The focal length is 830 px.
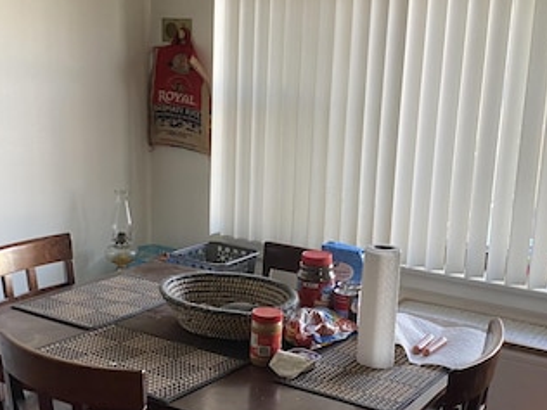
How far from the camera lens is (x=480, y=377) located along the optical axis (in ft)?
5.40

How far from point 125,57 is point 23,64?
20.2 inches

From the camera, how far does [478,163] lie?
283cm

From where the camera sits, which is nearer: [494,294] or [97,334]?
[97,334]

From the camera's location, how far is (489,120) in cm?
280

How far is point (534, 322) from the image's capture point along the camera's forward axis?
282cm

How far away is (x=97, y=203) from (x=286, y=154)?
80cm

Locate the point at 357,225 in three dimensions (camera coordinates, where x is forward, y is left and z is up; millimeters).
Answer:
(3114, -316, -79)

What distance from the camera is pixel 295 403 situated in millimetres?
1646

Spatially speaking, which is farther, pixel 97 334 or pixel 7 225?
pixel 7 225

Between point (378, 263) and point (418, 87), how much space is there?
134cm

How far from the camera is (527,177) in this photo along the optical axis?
9.02 ft

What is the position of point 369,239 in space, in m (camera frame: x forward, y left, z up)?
(3.10, -0.36, -0.13)

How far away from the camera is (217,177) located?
3.44 metres

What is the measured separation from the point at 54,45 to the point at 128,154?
58 centimetres

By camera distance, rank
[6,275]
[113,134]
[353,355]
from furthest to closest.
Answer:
[113,134], [6,275], [353,355]

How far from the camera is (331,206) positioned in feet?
10.4

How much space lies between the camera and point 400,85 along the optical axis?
295 centimetres

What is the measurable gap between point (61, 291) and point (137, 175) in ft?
4.21

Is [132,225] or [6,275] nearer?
[6,275]

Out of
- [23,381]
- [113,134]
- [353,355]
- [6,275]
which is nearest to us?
[23,381]

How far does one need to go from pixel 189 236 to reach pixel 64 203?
0.55m

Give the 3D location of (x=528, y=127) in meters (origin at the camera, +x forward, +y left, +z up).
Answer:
(2.73, -0.84, 0.25)
